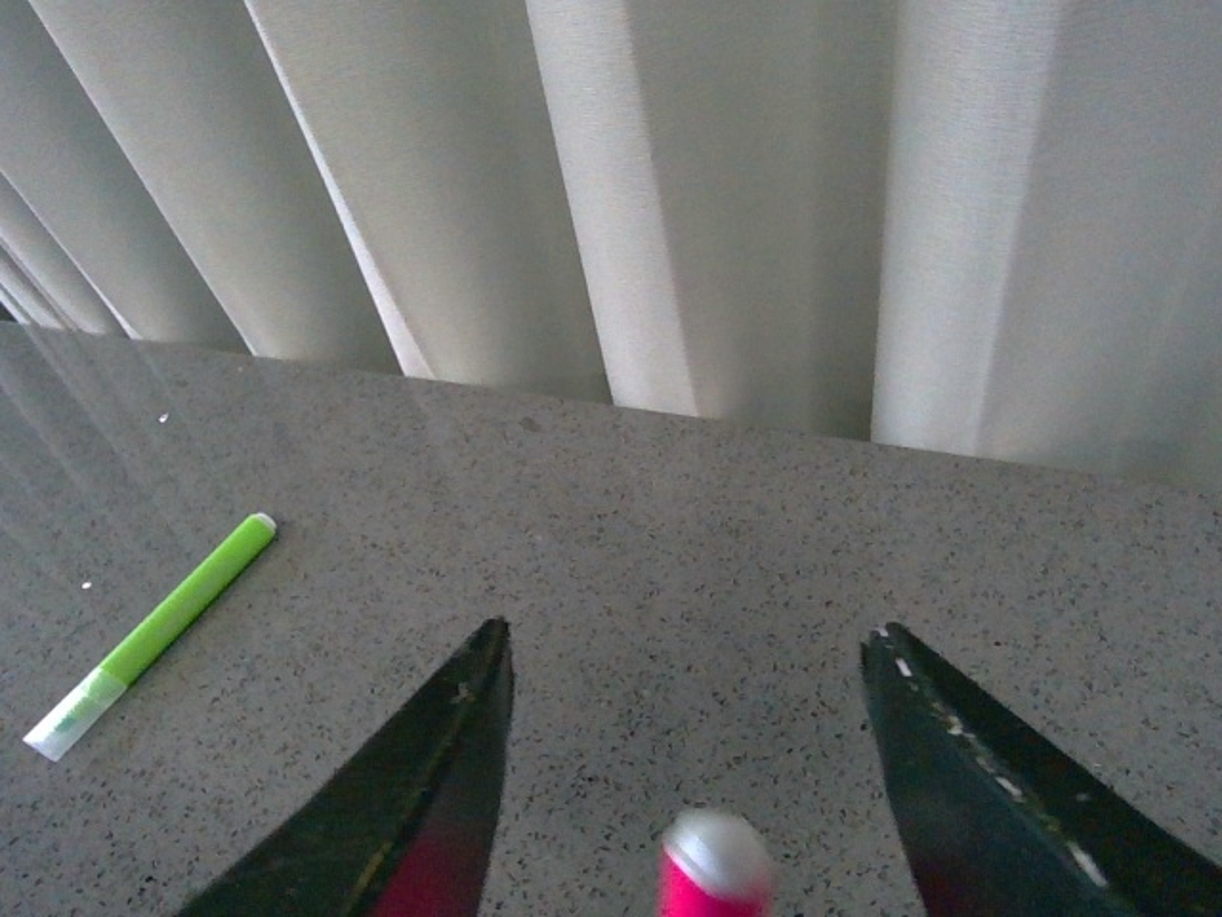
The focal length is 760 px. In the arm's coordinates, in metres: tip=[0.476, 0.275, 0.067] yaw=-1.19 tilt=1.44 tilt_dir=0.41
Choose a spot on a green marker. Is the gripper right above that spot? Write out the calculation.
Green marker: pixel (117, 673)
Where the gripper would land: (734, 893)
Error right in the picture: about -0.256 m
Error up in the picture: about 0.136 m
Picture right, in the arm's axes = (cos(yaw), sin(yaw)) = (cos(-1.19), sin(-1.19)) = (0.372, -0.928)
Picture up, in the arm's axes = (-sin(yaw), cos(yaw)) = (0.928, 0.372)
Move = error right * picture right + error up * picture up = -0.256 * (0.372, -0.928) + 0.136 * (0.928, 0.372) = (0.031, 0.288) m
Goal = tip + move = (0.476, 0.275) + (0.031, 0.288) = (0.507, 0.563) m
Length of the move = sqrt(0.031^2 + 0.288^2) = 0.290 m
Lined up (within 0.02 m)? 0.290 >= 0.02, so no
